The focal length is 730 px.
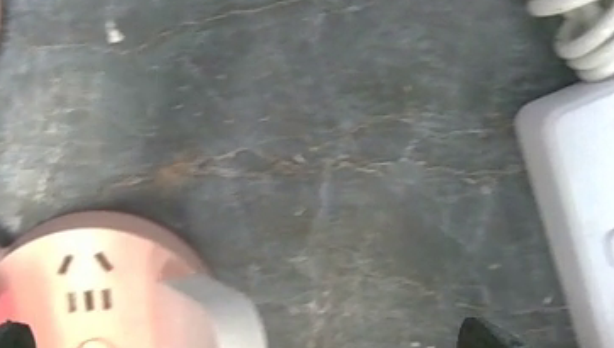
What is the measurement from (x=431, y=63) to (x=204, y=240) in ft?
0.38

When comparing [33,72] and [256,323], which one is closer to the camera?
[256,323]

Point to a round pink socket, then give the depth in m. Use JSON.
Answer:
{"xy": [90, 338], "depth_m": 0.263}

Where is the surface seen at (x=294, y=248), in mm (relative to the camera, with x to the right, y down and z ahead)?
(-6, 31, 301)

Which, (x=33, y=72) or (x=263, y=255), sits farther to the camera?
(x=263, y=255)

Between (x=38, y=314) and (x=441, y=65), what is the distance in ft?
0.60

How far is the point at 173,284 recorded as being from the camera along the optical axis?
241 mm

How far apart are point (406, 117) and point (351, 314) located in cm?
8.5

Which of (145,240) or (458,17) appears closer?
(145,240)

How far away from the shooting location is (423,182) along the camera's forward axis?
0.31m

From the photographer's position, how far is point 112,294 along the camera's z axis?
0.26 metres

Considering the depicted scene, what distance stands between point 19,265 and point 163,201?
62mm

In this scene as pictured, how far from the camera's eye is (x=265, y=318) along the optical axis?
30.4 cm

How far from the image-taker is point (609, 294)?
0.29m

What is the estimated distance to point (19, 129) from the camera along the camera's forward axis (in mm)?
276

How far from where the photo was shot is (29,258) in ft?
0.84

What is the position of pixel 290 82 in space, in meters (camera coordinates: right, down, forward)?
(-0.007, -0.035, 0.291)

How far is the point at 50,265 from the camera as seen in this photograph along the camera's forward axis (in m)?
0.26
